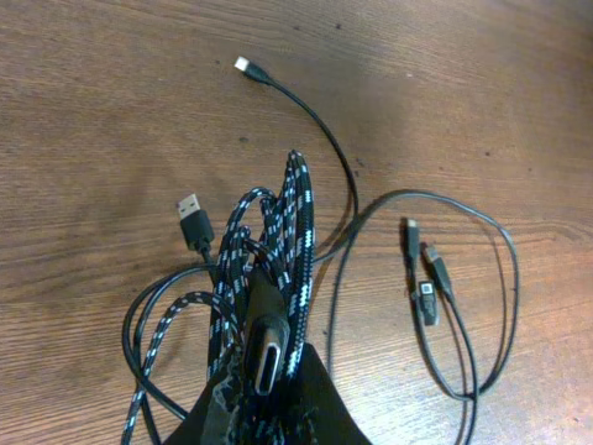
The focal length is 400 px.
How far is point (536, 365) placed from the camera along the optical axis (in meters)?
0.394

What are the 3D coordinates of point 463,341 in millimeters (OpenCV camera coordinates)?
(142, 102, 346)

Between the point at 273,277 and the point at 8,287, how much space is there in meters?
0.158

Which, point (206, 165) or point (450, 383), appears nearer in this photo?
point (206, 165)

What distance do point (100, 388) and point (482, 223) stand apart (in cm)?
35.5

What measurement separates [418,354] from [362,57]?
256 mm

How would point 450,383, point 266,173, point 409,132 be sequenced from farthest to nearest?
point 409,132 > point 450,383 > point 266,173

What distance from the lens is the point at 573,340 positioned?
0.440m

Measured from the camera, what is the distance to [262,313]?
0.084 meters

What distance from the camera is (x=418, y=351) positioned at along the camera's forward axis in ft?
1.037

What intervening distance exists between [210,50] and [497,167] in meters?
0.323

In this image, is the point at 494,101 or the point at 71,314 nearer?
the point at 71,314

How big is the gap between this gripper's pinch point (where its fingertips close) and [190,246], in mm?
147

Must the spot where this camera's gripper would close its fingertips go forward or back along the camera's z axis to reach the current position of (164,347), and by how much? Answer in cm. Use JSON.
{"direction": "forward", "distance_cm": 12.2}

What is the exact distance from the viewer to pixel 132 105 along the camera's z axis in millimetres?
237

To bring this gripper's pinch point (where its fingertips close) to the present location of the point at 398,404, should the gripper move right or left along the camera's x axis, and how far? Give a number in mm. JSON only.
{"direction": "right", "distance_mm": 79}

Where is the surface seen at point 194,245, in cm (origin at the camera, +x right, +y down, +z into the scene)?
(-5.8, 1.3, 22.7)

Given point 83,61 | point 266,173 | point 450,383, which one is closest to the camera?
point 83,61

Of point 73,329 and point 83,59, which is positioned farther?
point 83,59

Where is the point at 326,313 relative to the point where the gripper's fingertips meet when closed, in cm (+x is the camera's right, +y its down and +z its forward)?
(2.6, 2.9, 18.4)

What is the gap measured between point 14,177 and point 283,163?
163 mm

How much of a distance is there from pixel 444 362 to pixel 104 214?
0.278m

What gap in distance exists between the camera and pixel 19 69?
208mm

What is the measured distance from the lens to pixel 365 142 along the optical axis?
33.7 cm

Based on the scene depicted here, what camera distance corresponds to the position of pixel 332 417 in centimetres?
6.2

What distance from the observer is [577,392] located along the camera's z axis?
422 mm

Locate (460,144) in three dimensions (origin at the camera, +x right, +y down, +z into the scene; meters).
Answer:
(0.164, -0.079, 0.409)
